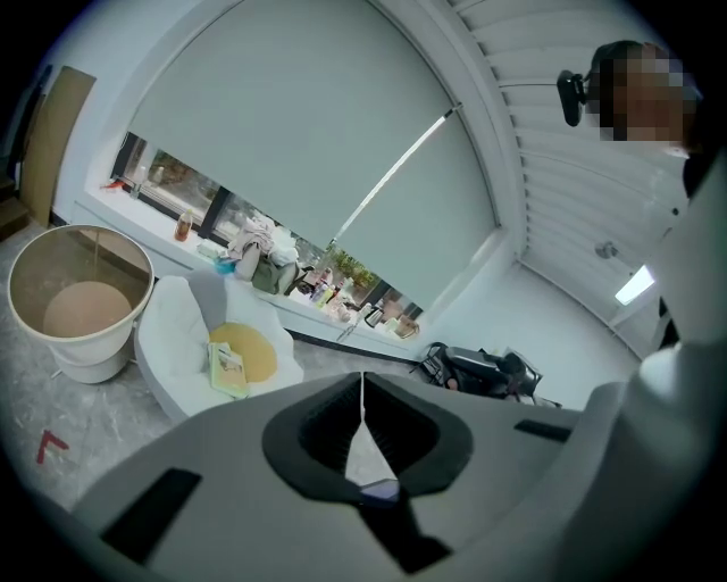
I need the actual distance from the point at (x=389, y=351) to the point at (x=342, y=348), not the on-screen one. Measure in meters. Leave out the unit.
0.74
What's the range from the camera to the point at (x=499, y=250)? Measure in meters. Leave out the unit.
2.03
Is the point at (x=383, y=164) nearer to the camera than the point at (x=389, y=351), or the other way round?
point at (x=383, y=164)
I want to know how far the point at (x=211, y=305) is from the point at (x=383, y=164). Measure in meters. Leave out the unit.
1.45
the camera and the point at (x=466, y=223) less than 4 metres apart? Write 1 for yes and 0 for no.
1
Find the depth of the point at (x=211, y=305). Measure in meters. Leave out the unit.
0.72
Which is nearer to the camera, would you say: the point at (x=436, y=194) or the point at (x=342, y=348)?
point at (x=436, y=194)
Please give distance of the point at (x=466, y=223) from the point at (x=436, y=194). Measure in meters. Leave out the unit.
0.64
